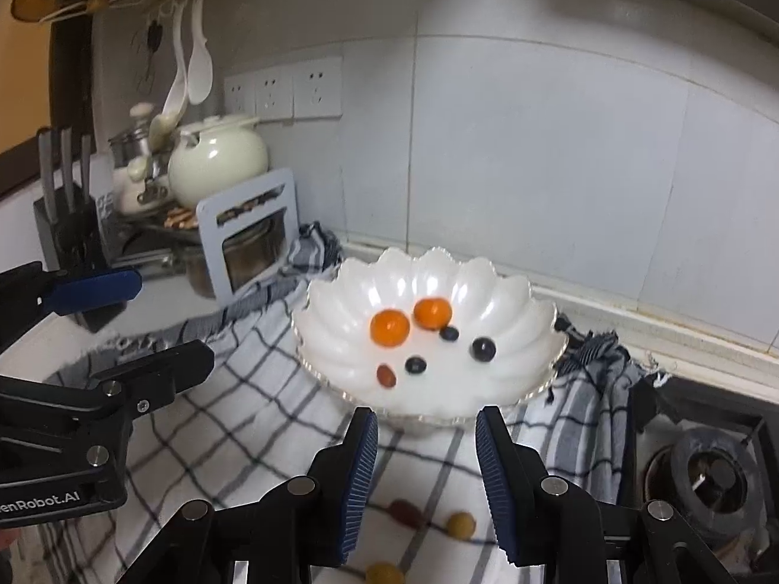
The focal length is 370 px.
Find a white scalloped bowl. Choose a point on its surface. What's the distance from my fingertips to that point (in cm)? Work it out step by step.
Where the fingertips would meet: pixel (429, 418), depth ~ 12.9 cm
White scalloped bowl: pixel (480, 290), depth ~ 47.1 cm
Ahead = object depth - fingertip depth = 47.1 - 12.9 = 34.2 cm
Right of the fingertips ~ 6.9 cm
Down from the fingertips ~ -7.3 cm
Total distance = sqrt(ahead**2 + right**2 + down**2) = sqrt(34.2**2 + 6.9**2 + (-7.3)**2) = 35.6 cm
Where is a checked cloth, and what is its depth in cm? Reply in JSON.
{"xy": [231, 433], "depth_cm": 30.8}
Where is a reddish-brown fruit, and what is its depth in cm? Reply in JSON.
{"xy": [385, 376], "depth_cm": 36.2}
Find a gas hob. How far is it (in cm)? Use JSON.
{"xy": [717, 479], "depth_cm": 21.9}
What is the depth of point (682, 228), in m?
0.36
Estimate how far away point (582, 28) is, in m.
0.28
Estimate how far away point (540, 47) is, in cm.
31.5
